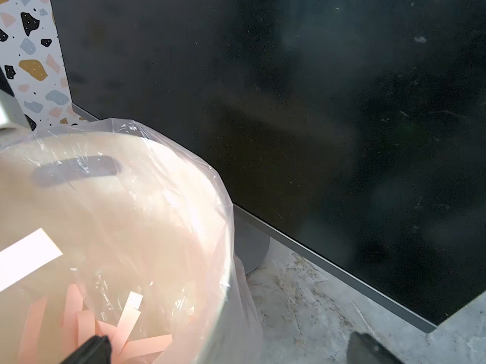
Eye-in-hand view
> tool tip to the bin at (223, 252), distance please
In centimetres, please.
7.9 cm
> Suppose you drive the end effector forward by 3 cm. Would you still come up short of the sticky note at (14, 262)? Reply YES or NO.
YES
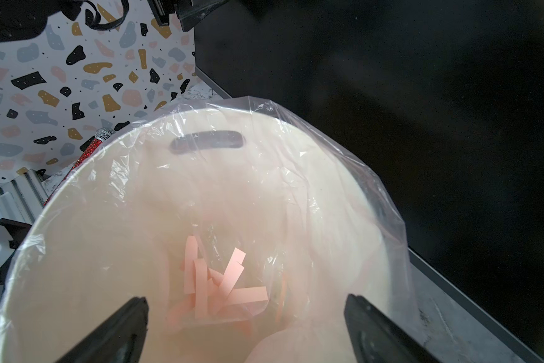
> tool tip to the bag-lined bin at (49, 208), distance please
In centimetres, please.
17.3 cm
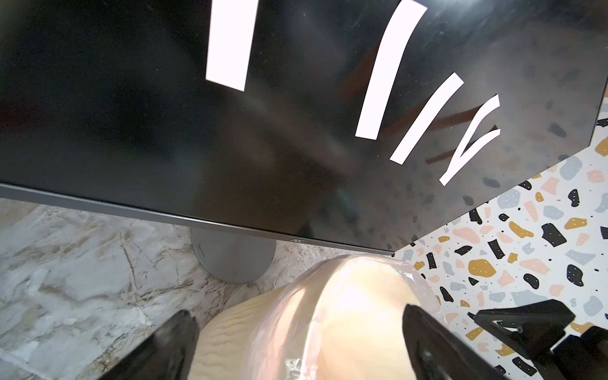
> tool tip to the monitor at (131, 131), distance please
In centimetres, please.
15.2 cm
